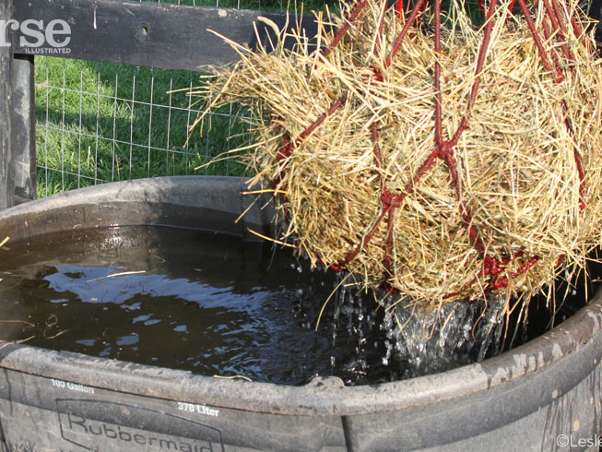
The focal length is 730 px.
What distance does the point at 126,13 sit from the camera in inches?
116

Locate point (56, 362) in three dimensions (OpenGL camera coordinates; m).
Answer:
(-0.54, -0.30, -1.62)

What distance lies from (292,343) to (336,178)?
3.09 ft

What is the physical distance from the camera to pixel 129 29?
9.70 feet

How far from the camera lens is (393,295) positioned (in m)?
2.12

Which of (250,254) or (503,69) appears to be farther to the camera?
(250,254)

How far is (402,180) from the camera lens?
1.62 meters

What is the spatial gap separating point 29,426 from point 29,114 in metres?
1.95

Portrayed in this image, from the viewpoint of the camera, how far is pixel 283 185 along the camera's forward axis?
5.88 ft

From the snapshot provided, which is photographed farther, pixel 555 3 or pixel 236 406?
pixel 555 3

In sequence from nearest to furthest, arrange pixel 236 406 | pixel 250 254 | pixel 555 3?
1. pixel 236 406
2. pixel 555 3
3. pixel 250 254

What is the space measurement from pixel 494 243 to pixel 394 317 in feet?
2.83

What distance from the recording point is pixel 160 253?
2.99m

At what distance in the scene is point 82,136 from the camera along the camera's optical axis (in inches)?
190

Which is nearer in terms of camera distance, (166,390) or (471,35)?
(166,390)

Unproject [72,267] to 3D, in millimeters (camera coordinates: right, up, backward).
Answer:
(-887, -163, -2840)

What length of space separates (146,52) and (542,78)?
1.75 metres

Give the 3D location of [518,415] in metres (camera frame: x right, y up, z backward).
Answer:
(0.48, -0.42, -1.63)

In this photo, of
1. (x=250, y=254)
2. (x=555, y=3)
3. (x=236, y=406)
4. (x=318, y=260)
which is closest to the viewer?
(x=236, y=406)

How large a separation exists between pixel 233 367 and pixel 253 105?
2.75 feet

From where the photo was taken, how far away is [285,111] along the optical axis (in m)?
1.71

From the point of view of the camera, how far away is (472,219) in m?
1.61

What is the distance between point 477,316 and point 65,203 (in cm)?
163
